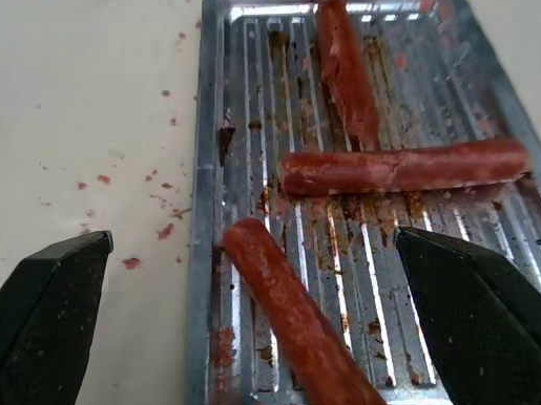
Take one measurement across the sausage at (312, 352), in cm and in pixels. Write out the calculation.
Physical span ≈ 1.8 cm
Edges: (291, 368), (337, 336)
Apparent span = sqrt((337 - 291)^2 + (368 - 336)^2) = 56 px
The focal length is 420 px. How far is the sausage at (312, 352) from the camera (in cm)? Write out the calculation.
Distance = focal length * physical span / apparent span = 420 * 1.8 / 56 = 13.5 cm
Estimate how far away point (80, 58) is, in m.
0.224
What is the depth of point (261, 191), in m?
0.178
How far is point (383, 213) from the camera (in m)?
0.173
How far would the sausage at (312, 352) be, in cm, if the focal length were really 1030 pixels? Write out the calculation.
Distance = focal length * physical span / apparent span = 1030 * 1.8 / 56 = 33.1 cm
